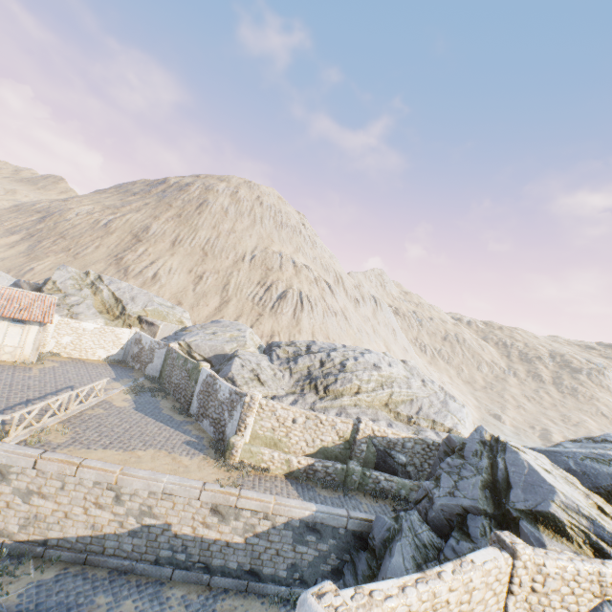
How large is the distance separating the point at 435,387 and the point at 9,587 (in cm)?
2632

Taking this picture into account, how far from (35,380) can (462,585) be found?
22.9m

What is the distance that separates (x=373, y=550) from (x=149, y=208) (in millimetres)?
78238

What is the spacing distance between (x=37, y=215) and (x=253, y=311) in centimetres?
5508

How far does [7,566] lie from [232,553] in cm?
740

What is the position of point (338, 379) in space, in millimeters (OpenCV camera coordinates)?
(2438, 5405, 22609)

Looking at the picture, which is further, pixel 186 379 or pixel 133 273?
pixel 133 273

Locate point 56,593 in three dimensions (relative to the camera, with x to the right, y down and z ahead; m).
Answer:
(-8.10, 9.34, 9.95)

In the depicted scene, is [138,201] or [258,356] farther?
[138,201]

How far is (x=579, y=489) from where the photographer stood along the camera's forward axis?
37.0 feet

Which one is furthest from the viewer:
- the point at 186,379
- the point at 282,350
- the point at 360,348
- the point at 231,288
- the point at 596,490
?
the point at 231,288

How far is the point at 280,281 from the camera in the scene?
61688mm

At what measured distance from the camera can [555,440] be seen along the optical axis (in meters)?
71.2

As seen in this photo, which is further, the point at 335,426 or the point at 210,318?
the point at 210,318

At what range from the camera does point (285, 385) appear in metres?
22.0

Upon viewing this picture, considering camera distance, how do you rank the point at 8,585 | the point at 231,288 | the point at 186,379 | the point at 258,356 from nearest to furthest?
1. the point at 8,585
2. the point at 186,379
3. the point at 258,356
4. the point at 231,288

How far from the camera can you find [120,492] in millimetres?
11500

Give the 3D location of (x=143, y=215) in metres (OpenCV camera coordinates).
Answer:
(-36.22, -20.19, 68.38)

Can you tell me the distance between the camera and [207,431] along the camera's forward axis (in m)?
17.3

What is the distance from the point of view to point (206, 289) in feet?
179

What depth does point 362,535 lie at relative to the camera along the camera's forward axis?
1258 centimetres

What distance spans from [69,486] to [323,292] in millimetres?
58241

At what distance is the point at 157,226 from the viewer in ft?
215
